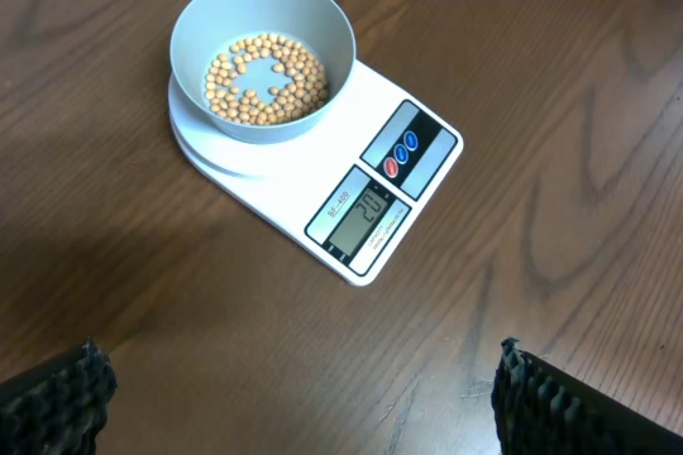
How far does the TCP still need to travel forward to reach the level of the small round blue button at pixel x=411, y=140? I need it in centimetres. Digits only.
25.1
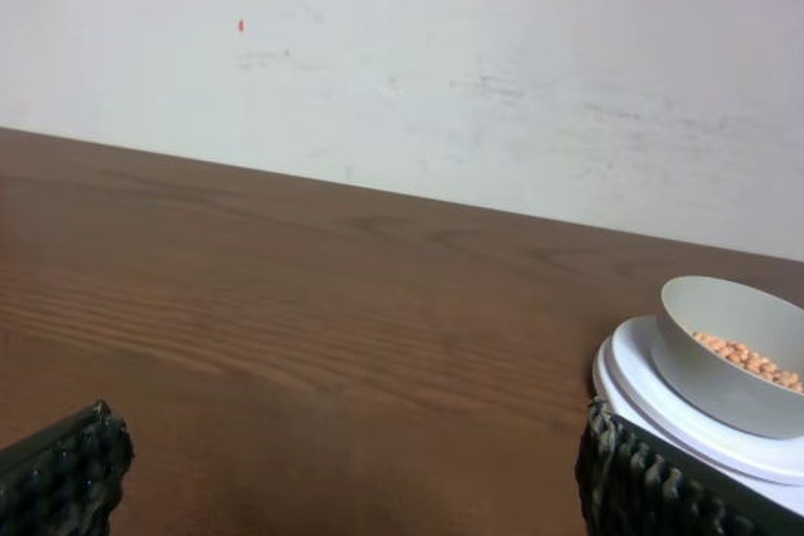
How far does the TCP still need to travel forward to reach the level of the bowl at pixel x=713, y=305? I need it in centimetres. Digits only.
23.4
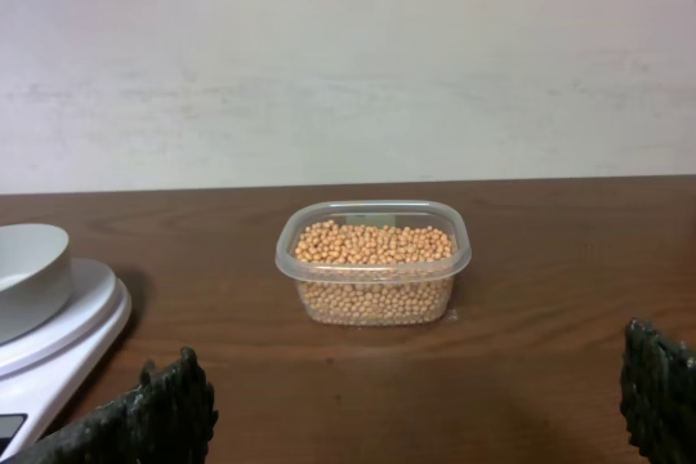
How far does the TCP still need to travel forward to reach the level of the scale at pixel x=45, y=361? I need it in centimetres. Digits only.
15.9
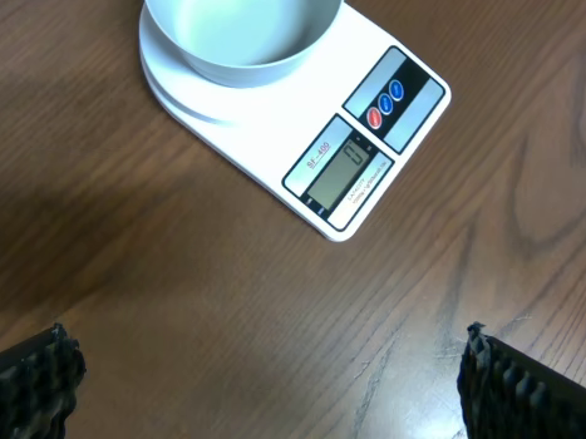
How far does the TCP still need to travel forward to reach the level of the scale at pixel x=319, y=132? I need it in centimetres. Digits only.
21.4
